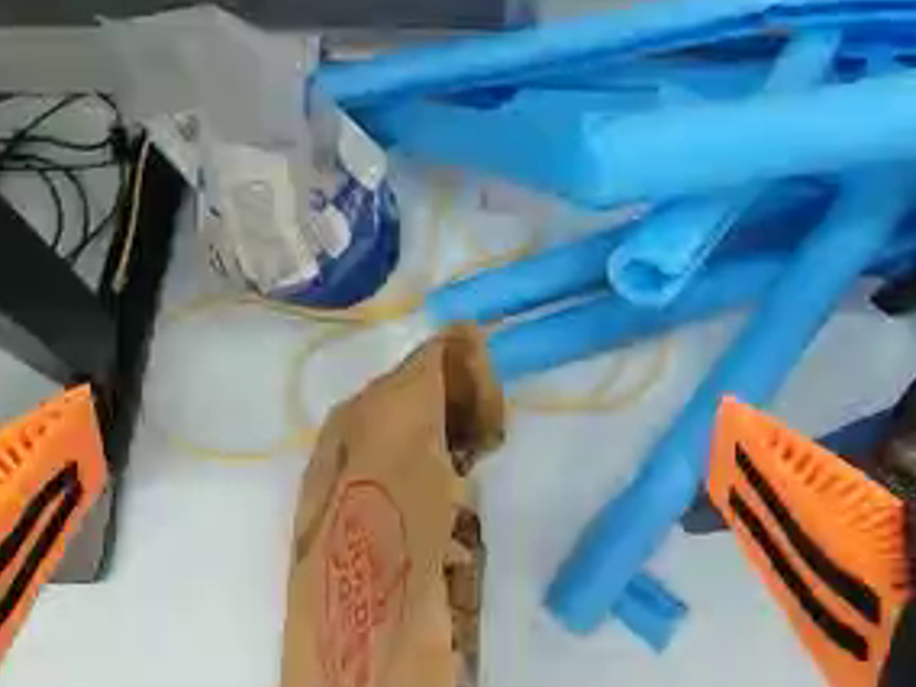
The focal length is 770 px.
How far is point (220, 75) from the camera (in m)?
0.712
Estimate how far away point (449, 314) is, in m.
0.907
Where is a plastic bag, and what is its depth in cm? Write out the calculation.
Pixel: (298, 214)
Opposite edges: (185, 11), (352, 302)
Apparent size = sqrt((352 - 185)**2 + (302 - 11)**2) = 336 px
Physical size ~ 35.7 cm
Distance = focal length * physical size / apparent size = 770 * 35.7 / 336 = 81.8 cm
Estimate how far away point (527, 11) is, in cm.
89.7
